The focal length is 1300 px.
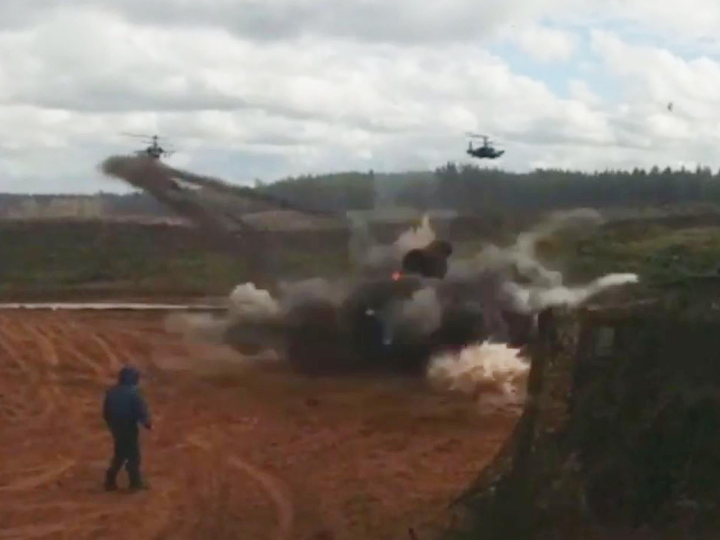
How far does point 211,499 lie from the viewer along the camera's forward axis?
52.4 feet

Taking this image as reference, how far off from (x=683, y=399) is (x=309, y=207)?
2685cm

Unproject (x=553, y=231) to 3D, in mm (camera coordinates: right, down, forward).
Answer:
(5384, -1063, 36102)

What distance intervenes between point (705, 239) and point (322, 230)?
16713mm

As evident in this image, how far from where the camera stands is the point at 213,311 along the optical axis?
136ft

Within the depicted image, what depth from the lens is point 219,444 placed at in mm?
19622

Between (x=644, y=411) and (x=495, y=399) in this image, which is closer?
(x=644, y=411)

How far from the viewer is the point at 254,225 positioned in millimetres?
35620

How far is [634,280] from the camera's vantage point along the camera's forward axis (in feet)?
49.0

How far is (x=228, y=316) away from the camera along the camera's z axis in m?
32.2

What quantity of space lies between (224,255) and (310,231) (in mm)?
13374

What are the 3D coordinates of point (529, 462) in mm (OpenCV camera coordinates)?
(1570, 1781, 11987)

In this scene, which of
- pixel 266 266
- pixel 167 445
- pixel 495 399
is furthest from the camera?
pixel 266 266

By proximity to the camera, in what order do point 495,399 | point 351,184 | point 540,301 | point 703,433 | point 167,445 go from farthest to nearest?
1. point 351,184
2. point 540,301
3. point 495,399
4. point 167,445
5. point 703,433

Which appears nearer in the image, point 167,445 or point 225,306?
point 167,445

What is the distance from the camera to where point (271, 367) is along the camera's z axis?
2747 centimetres

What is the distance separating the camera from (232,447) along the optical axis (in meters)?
19.4

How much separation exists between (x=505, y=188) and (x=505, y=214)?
11108 mm

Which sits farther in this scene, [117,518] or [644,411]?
[117,518]

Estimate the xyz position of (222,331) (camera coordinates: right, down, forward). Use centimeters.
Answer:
(-343, 152, 3225)

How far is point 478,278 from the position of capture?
27738 mm

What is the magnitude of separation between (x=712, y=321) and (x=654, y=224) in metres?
41.1

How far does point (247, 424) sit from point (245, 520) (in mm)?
6498
